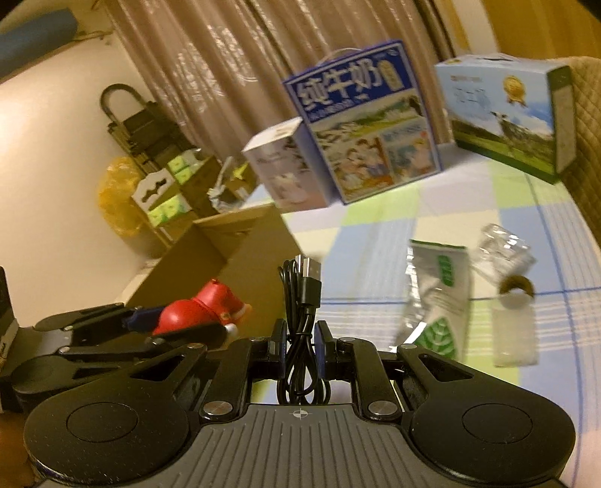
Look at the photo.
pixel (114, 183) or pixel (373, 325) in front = pixel (373, 325)
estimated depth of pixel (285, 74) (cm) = 127.8
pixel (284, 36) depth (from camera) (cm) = 112.6
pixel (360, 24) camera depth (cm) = 99.8
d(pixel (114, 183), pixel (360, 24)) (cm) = 160.3
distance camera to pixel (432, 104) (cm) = 114.4
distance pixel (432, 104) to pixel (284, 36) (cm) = 84.7
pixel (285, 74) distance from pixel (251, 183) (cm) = 66.4
